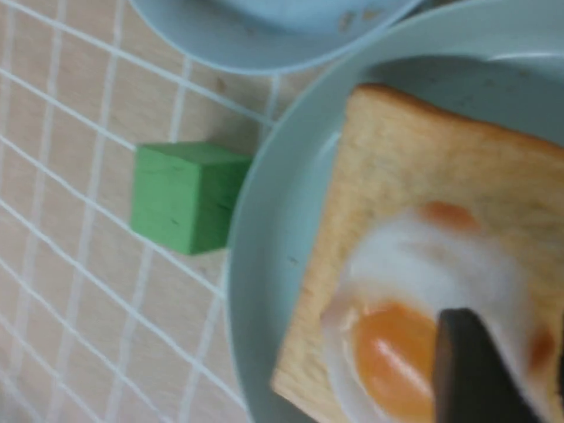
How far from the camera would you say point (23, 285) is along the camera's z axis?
0.340 metres

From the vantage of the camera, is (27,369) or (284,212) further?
(27,369)

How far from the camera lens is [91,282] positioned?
0.964 feet

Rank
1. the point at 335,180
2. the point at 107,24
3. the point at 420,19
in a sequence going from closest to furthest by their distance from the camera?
the point at 420,19 < the point at 335,180 < the point at 107,24

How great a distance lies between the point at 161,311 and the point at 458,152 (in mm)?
172

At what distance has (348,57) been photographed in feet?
0.513

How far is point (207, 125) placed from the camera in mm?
225

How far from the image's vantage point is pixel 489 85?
0.149m

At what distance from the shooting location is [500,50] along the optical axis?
0.469 ft

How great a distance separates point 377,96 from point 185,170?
0.241ft

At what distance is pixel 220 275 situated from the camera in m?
0.233

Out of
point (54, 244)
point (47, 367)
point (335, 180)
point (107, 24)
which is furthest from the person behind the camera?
point (47, 367)

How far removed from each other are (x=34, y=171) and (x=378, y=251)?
24.3 cm

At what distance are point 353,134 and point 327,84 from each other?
0.060 feet

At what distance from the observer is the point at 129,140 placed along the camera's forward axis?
0.258m

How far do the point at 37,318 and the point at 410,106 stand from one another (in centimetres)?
28.0

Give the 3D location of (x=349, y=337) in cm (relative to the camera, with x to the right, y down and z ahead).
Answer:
(2.0, 3.7, 15.4)

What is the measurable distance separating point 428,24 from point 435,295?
2.82 inches

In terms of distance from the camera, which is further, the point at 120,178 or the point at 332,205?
the point at 120,178

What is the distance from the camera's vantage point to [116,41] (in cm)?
25.3

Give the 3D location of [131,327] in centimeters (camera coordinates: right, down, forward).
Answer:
(-7.7, 6.0, 27.7)

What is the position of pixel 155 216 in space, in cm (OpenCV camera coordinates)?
(-4.7, 0.2, 20.1)

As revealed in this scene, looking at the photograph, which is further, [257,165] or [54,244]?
[54,244]
